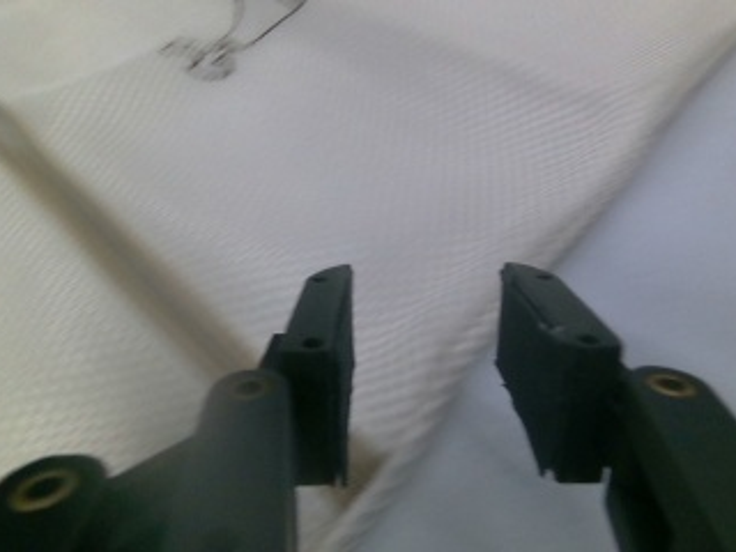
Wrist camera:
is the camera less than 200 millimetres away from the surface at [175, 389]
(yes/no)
yes
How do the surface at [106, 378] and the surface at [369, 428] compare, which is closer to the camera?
surface at [369, 428]
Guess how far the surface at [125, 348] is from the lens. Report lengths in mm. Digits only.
169
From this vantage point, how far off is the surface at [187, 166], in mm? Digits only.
215
